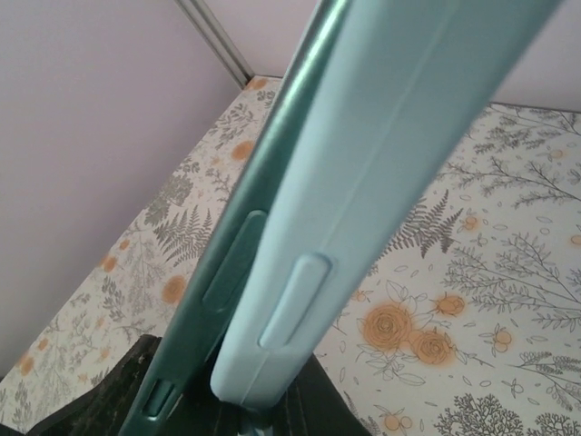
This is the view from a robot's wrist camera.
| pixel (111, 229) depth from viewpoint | 69.2 cm |
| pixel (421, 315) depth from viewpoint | 34.7 cm |
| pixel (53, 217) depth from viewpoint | 61.8 cm |
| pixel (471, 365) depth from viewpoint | 30.9 cm |
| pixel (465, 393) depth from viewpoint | 30.0 cm |
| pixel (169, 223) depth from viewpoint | 59.9 cm |
